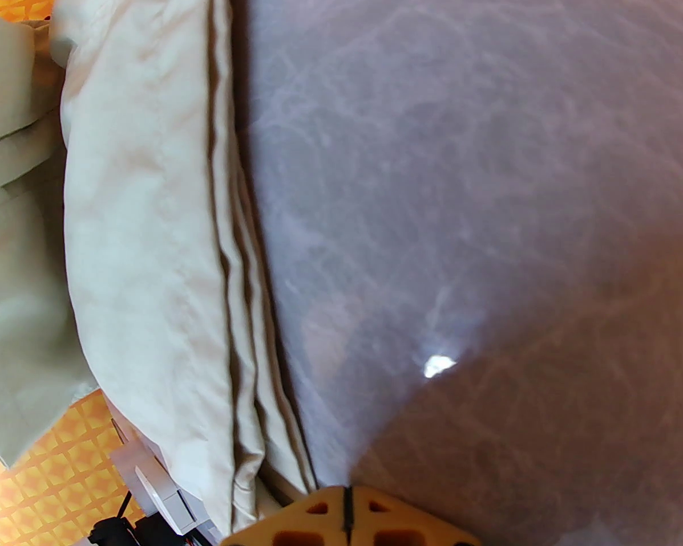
* **distance between the point at (x=472, y=151) and the point at (x=271, y=127) (meters):** 0.04
* **depth to the point at (x=261, y=135) (meters):** 0.07
* **direct distance the point at (x=366, y=353)–the point at (x=254, y=422) (meters):** 0.04
* **camera-to-point at (x=366, y=353) distance (meters):** 0.07
* **3D distance between the point at (x=253, y=449) and the point at (x=261, y=135) (meters):** 0.08
